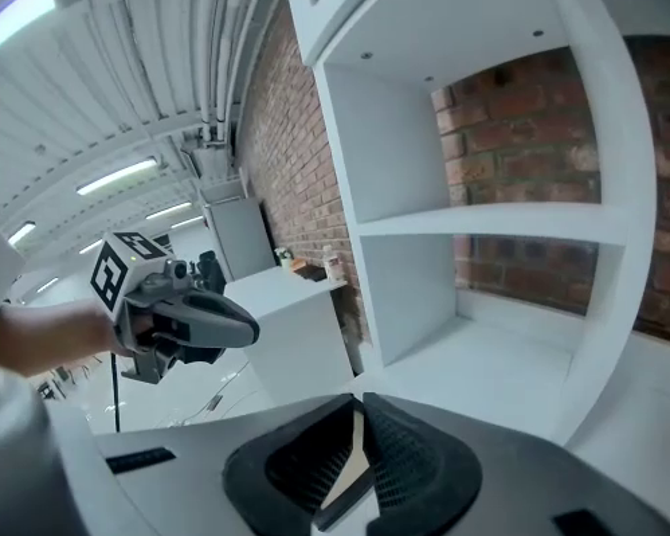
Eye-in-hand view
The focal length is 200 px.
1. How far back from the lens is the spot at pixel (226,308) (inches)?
About 9 inches.
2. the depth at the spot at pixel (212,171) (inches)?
134 inches from the camera.
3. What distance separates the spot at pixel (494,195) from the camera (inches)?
About 13 inches from the camera.
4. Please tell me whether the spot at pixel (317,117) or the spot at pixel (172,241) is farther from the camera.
the spot at pixel (172,241)
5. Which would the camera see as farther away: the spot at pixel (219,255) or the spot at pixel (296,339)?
The spot at pixel (219,255) lies farther out.
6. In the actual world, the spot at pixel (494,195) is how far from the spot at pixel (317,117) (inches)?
Around 32 inches, point to point.
